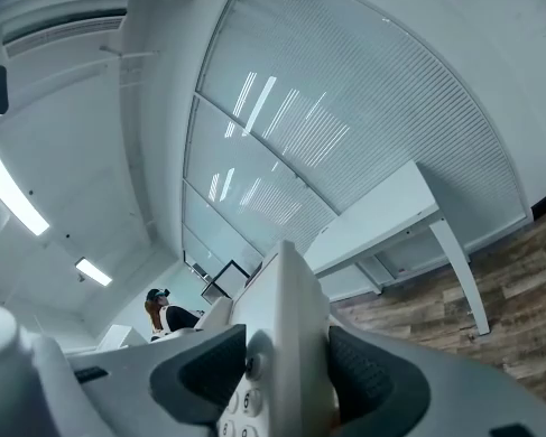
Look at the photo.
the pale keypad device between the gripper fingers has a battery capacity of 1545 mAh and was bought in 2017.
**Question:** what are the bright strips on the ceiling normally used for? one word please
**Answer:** lighting

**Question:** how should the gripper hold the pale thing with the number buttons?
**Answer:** gently, without pressing the buttons

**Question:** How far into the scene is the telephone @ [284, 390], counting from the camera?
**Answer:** That's 57 millimetres.

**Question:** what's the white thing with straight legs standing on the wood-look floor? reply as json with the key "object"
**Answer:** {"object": "table"}

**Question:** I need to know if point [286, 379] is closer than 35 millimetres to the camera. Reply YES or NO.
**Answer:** NO

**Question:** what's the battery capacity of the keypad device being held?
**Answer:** its battery capacity is 1545 mAh.

